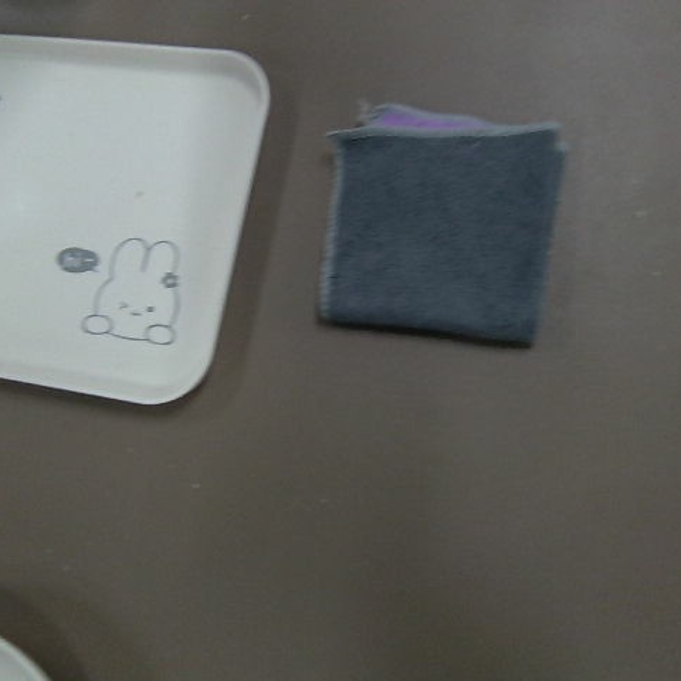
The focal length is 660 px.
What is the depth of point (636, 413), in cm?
34.6
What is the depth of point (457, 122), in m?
0.384
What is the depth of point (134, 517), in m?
0.376
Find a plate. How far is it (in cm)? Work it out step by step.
Pixel: (68, 185)
Opposite edges: (52, 386), (78, 40)
Span in pixels = √((78 − 52)² + (386 − 40)²) = 347 px
True span ≈ 23.4 cm
Depth = focal length × true span ÷ span in pixels = 660 × 23.4 ÷ 347 = 44.5 cm
